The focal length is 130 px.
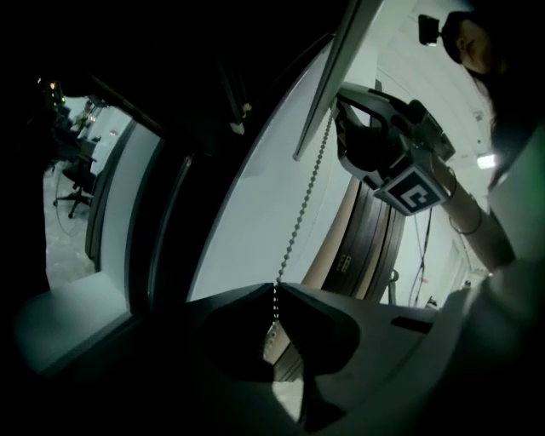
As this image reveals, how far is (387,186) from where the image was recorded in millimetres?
124

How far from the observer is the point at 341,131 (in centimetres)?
13.6

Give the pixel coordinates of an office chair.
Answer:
(73, 192)

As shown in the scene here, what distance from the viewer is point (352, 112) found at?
132 mm
